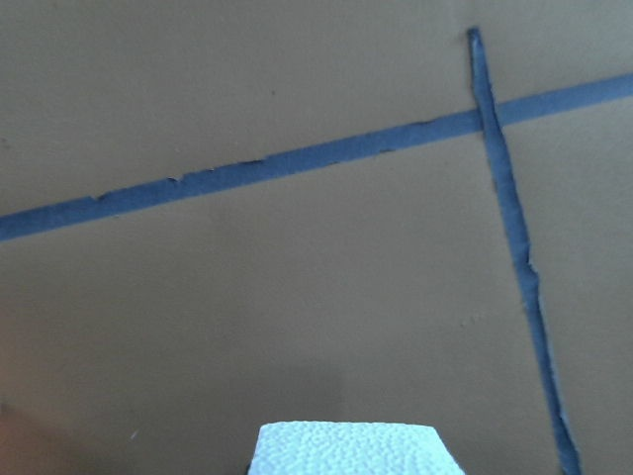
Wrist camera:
Range to the spot at pixel (78, 427)?
7.2 inches, roughly.
distance camera the spot at pixel (211, 17)
Looks like 7.5 inches.
In three-dimensional space, how far apart are the spot at pixel (180, 232) and the spot at pixel (513, 453)?
Somewhere around 6.6 inches.
How far away does the spot at pixel (513, 453) sit from the point where this was shot?
Close to 7.7 inches.
What's the camera depth reading for the spot at pixel (309, 414)?
7.5 inches.
